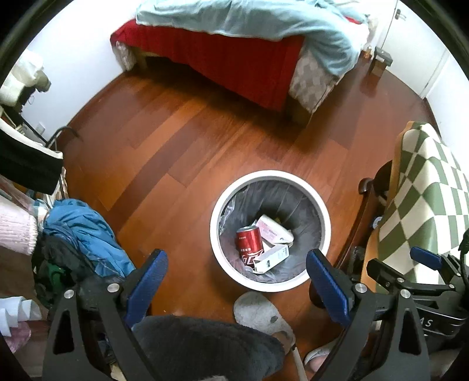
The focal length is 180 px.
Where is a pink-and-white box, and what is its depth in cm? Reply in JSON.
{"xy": [271, 230], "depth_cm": 50.0}
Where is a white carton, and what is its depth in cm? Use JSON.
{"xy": [273, 259], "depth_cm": 43.7}
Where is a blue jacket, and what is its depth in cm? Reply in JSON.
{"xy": [85, 231], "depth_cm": 44.1}
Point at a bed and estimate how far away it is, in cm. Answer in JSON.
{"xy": [234, 59], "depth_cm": 58.7}
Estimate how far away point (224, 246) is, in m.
0.38
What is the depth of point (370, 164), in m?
0.72
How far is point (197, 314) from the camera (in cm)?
52.6
